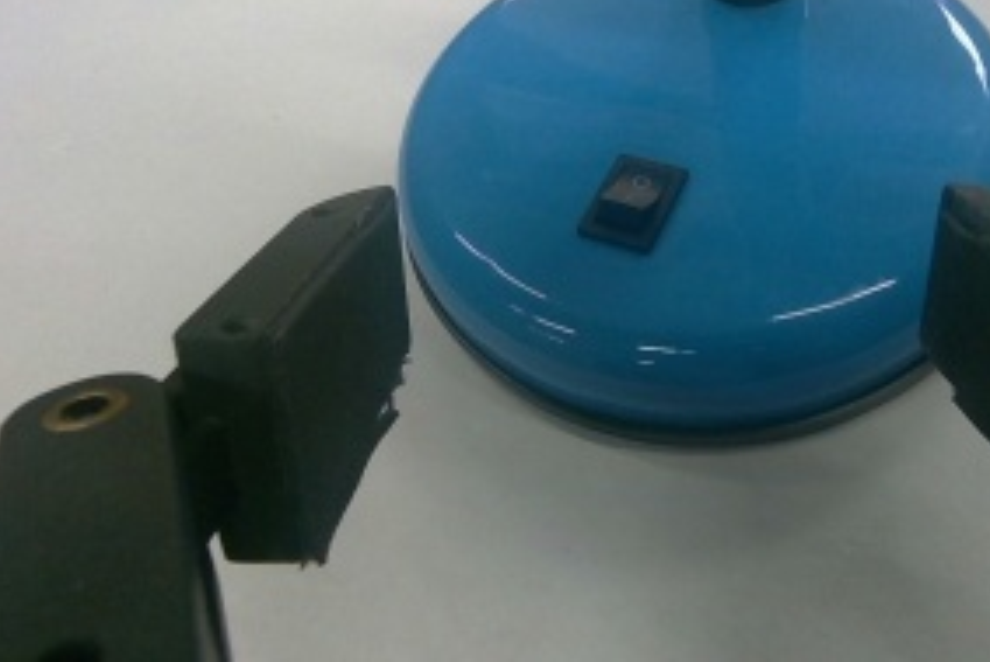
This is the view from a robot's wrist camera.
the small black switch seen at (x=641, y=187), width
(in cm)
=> 1.5
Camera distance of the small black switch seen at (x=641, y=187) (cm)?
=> 15.0
